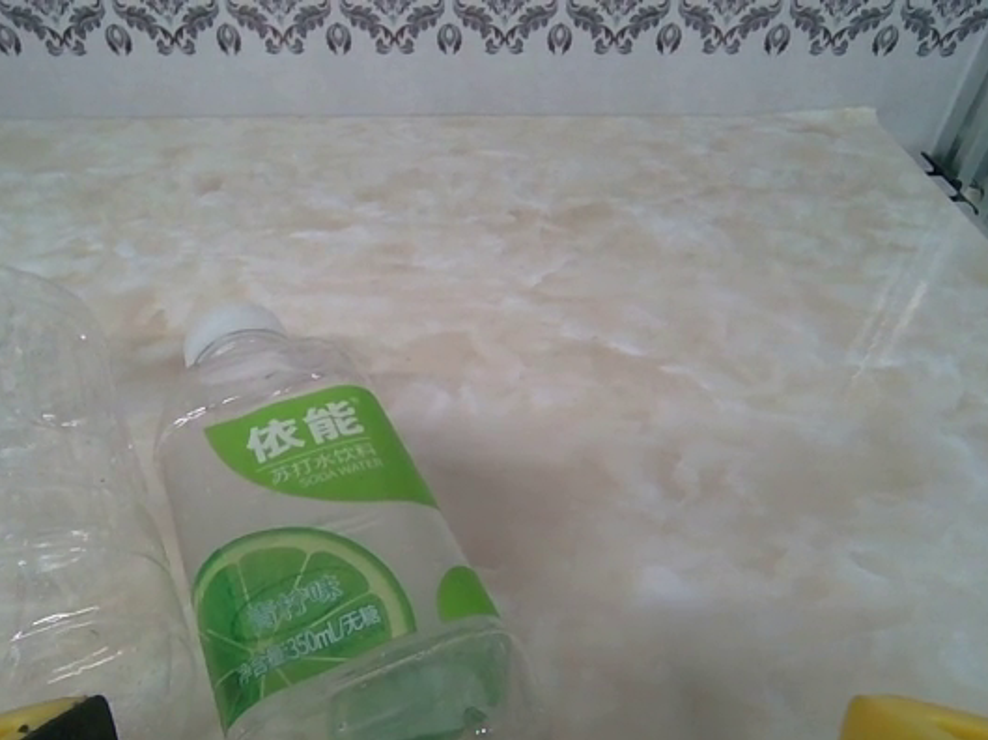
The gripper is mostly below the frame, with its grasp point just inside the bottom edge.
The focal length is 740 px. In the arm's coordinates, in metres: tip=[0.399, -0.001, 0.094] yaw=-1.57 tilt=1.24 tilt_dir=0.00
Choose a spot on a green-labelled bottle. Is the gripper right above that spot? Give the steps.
Green-labelled bottle: pixel (335, 619)
Going straight down, the gripper lands: below the picture
Offset right in the picture ≈ -0.027 m
Offset up in the picture ≈ 0.033 m
Picture right, in the arm's axes = (cos(yaw), sin(yaw)) = (cos(-1.57), sin(-1.57)) = (0.001, -1.000)
Picture up, in the arm's axes = (-sin(yaw), cos(yaw)) = (1.000, 0.001)
Move = offset right * picture right + offset up * picture up = -0.027 * (0.001, -1.000) + 0.033 * (1.000, 0.001) = (0.033, 0.027) m
New position = tip + move = (0.399, -0.001) + (0.033, 0.027) = (0.432, 0.026) m
Distance to move = sqrt(0.033^2 + 0.027^2) = 0.043 m
Lined up (within 0.02 m)? 0.043 >= 0.02, so no
